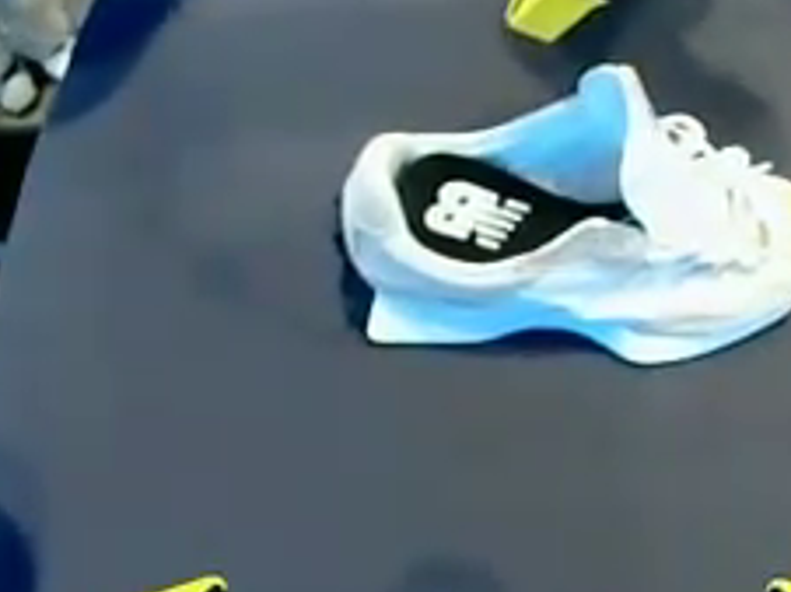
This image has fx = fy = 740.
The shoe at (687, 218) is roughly fourteen centimetres across.
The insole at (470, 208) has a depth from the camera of thirty-eight centimetres.
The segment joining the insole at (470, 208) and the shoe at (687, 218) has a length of eleven centimetres.
